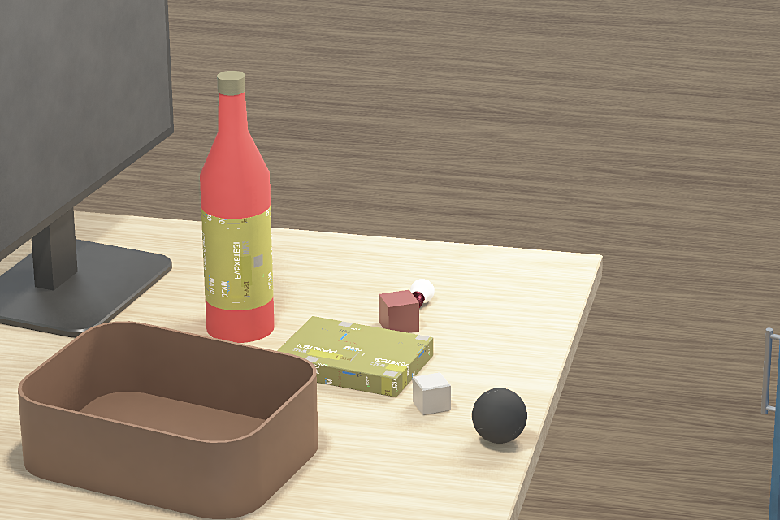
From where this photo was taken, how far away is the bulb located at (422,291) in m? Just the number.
2.90
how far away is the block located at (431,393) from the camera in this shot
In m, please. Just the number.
2.66
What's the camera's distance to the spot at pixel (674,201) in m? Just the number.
5.52
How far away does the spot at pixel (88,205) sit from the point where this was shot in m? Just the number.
5.52
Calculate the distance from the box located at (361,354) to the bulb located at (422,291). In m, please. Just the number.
0.17
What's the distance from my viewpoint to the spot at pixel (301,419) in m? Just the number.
2.55
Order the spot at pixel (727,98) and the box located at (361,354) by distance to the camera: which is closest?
box located at (361,354)
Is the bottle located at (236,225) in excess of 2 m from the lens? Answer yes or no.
Yes.
